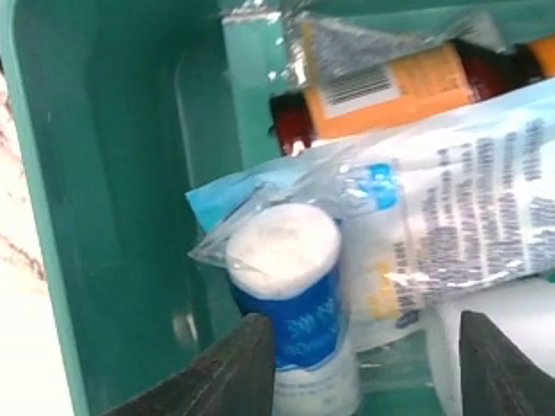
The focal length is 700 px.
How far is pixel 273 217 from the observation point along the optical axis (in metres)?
0.18

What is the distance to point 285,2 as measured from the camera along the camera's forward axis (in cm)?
23.2

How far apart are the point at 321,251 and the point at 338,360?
1.61 inches

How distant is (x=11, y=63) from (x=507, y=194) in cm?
13.7

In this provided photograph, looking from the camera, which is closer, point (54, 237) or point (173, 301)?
point (54, 237)

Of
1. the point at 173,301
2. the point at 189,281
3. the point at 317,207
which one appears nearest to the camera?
the point at 317,207

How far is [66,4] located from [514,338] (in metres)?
0.16

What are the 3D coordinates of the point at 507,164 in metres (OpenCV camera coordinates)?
(0.068, -0.013, 0.199)

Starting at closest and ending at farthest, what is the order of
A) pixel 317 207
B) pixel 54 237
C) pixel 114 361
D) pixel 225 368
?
pixel 225 368 → pixel 54 237 → pixel 114 361 → pixel 317 207

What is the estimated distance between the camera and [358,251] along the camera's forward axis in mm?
211

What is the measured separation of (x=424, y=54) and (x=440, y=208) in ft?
0.16

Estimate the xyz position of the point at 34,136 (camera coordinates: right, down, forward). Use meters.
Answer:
(-0.045, -0.013, 0.142)

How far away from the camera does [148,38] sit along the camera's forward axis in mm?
219

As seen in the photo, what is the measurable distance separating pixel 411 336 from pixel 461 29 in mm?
116

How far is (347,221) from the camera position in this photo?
0.650 feet

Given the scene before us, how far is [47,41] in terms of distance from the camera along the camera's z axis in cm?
15.0

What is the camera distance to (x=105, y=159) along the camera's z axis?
0.18 m

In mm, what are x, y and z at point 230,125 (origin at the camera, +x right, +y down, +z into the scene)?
(-16, -30, 262)

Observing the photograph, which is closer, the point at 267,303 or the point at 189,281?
the point at 267,303

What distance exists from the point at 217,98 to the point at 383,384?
0.12 meters

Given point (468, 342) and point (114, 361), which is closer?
point (468, 342)

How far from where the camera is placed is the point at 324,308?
18.8 cm

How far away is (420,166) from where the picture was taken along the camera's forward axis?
193 mm
